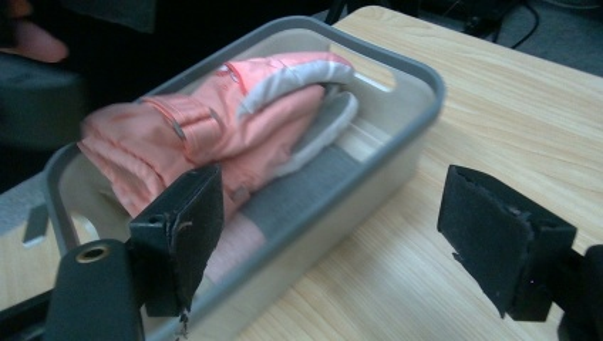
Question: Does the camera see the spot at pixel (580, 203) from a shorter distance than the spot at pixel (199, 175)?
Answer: Nope

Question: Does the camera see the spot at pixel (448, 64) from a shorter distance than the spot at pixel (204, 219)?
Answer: Nope

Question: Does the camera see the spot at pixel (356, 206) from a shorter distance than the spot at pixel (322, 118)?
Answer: Yep

